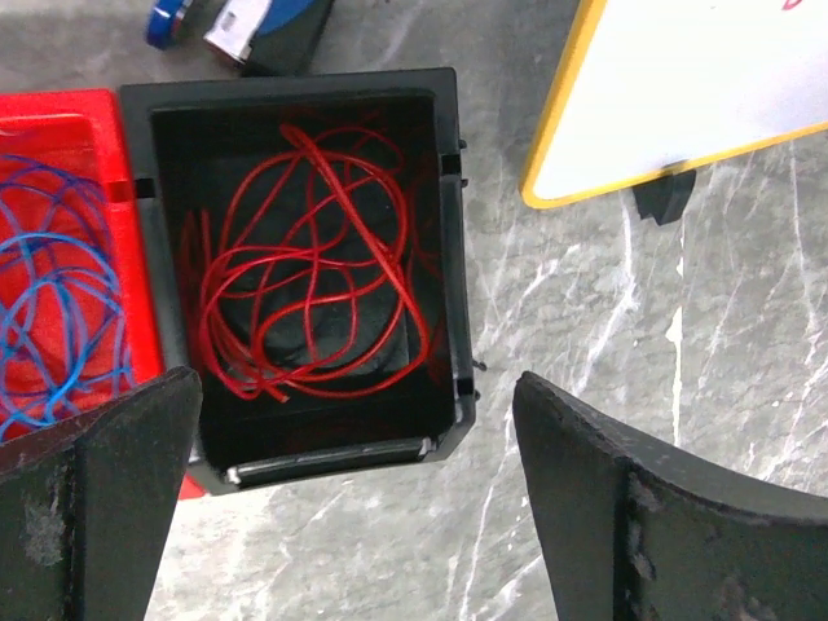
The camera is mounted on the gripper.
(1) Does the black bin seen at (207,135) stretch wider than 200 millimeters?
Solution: nope
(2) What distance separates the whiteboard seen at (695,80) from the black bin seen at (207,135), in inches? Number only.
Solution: 7.7
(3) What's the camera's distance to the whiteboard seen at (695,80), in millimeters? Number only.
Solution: 219
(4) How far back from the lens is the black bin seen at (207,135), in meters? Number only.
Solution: 0.225
